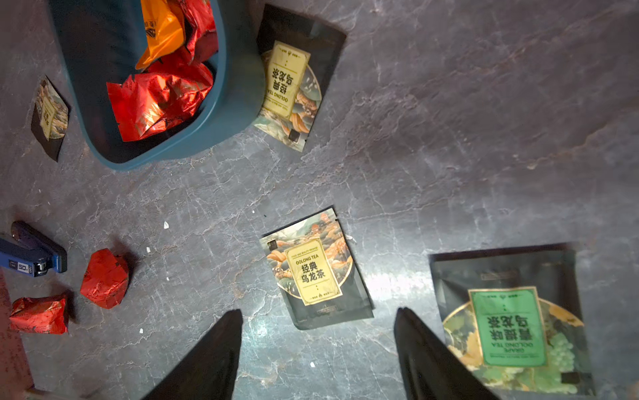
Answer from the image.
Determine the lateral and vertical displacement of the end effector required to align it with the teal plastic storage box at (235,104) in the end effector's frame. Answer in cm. left: 5.7, then up: 7.1
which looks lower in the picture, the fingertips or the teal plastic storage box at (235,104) the fingertips
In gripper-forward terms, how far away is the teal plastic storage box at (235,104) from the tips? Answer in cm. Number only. 10.4
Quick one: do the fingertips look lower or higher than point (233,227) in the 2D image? lower
